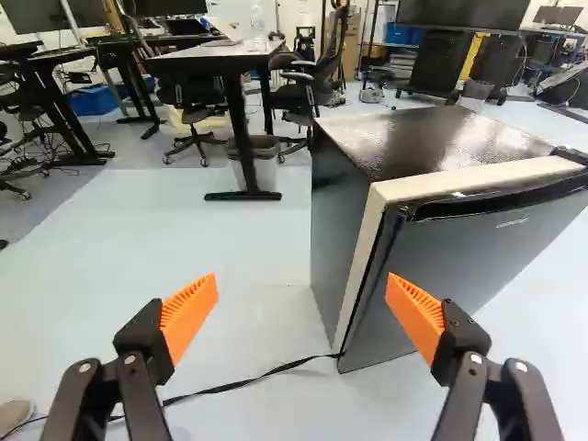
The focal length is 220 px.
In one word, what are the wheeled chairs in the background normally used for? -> Sitting
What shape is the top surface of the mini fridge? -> Flat and rectangular
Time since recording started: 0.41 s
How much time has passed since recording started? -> 0.41 s
What is the depth value of the bin located at [263, 166] (m)? -> Approx. 1.492 metres.
What's the range from the camera to the floor located at [230, 239] (m)? -> Approx. 1.350 metres.
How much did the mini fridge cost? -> The photo can't tell us what the mini fridge cost.
What's the distance from my viewpoint to the desk located at [217, 62] (m)? -> Approx. 0.762 metres.
